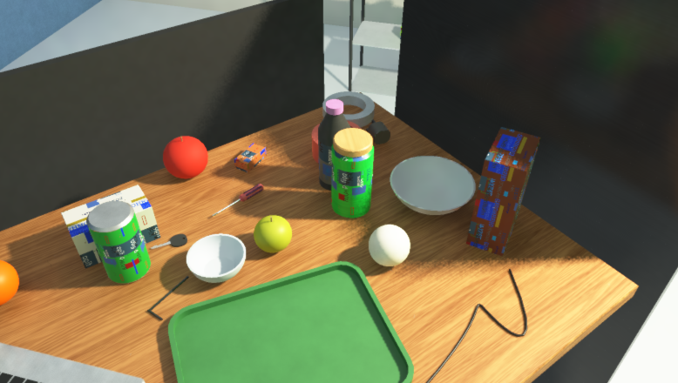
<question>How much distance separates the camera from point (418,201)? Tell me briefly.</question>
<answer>I'd estimate 101.5 cm.</answer>
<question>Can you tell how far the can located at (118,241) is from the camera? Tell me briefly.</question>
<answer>Maybe 81.4 cm.</answer>
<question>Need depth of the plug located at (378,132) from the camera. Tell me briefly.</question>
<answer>About 113.0 cm.</answer>
